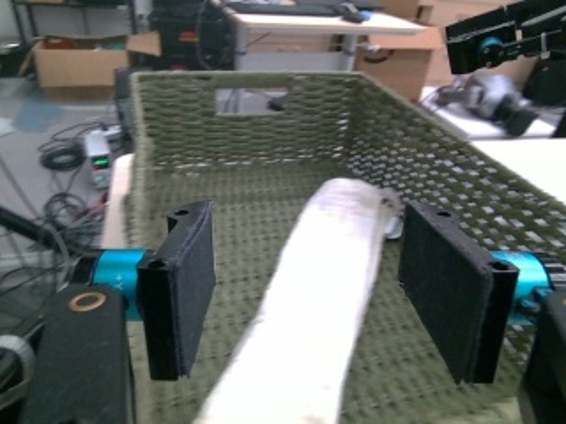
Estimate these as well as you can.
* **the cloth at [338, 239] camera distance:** 34 centimetres
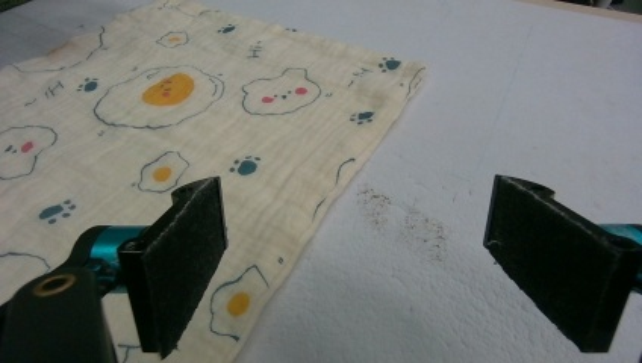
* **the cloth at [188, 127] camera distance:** 21 centimetres
